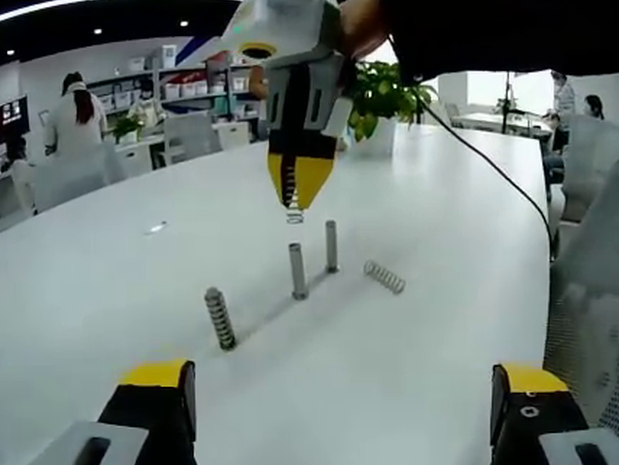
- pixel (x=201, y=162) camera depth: 1.060 m
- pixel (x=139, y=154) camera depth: 2.496 m
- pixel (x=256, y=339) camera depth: 0.257 m
